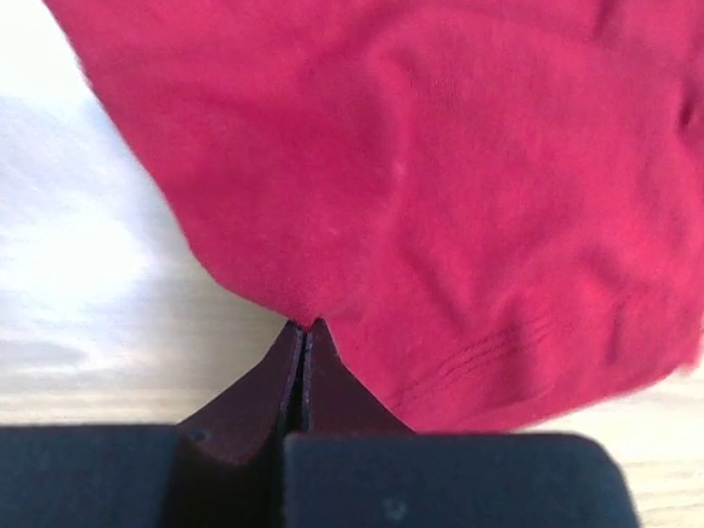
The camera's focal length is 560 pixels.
Q: Based on this photo, what's the distance between the spot at pixel (421, 370) and the spot at pixel (140, 41)?
1: 0.069 m
2: 0.137 m
A: 2
Q: The spot at pixel (625, 142) and the spot at pixel (700, 527): distance?
1: 0.186 m
2: 0.378 m
A: 1
Q: Tell me which of the spot at pixel (616, 0) and the spot at pixel (700, 527) sits nearer to the lens.
1: the spot at pixel (700, 527)
2: the spot at pixel (616, 0)
A: 2
Q: From where this photo was taken, how far away is the spot at pixel (421, 370)?
1: 0.195 m
2: 0.097 m
3: 0.790 m
4: 0.392 m
A: 1
Q: closer one? the spot at pixel (693, 244) / the spot at pixel (140, 41)
1: the spot at pixel (140, 41)
2: the spot at pixel (693, 244)
A: 1
